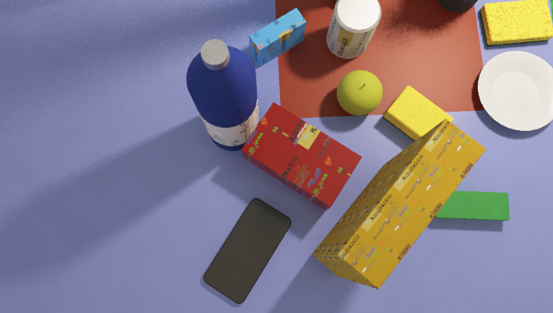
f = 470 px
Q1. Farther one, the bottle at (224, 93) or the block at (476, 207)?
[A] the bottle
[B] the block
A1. [B] the block

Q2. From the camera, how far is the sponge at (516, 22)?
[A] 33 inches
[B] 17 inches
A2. [A] 33 inches

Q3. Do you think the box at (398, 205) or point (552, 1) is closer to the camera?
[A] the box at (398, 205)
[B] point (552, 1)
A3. [A] the box at (398, 205)

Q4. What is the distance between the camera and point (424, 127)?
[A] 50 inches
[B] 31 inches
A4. [B] 31 inches

